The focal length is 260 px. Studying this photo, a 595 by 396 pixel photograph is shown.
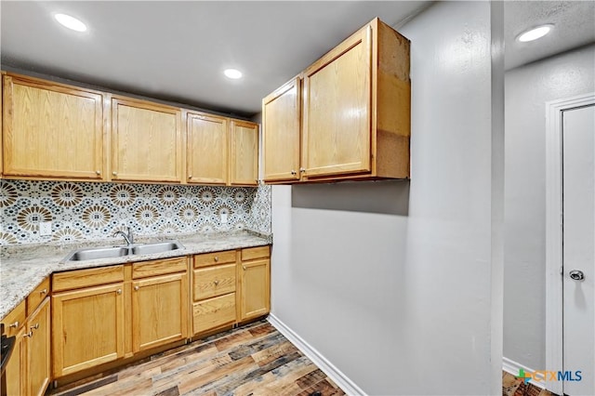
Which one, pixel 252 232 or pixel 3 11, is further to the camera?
pixel 252 232

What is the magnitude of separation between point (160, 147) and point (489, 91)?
8.23ft

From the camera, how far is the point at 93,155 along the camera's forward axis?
2141 mm

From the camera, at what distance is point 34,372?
1493 mm

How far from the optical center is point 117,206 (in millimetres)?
2516

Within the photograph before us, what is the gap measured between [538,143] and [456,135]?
116 centimetres

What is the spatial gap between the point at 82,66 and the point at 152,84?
488 mm

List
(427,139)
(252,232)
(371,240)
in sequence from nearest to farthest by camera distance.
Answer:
1. (427,139)
2. (371,240)
3. (252,232)

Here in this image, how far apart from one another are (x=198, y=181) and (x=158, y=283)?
3.34ft

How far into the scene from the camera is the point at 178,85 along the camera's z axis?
2332 millimetres

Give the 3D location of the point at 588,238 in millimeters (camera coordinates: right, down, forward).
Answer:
(1857, 259, 1647)

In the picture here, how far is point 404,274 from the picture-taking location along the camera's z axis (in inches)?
56.7

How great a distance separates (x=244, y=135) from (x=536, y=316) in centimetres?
301

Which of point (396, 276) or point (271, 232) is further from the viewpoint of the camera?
point (271, 232)

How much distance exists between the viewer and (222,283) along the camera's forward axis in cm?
249

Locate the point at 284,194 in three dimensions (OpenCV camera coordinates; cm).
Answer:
(-14, -3, 259)

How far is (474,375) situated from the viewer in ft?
3.74

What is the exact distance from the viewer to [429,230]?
1319mm

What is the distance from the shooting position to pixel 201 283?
2.37m

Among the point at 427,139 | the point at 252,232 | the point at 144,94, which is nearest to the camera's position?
the point at 427,139

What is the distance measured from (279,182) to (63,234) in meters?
1.99

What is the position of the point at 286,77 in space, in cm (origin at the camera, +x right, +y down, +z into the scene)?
(-9, -102, 219)
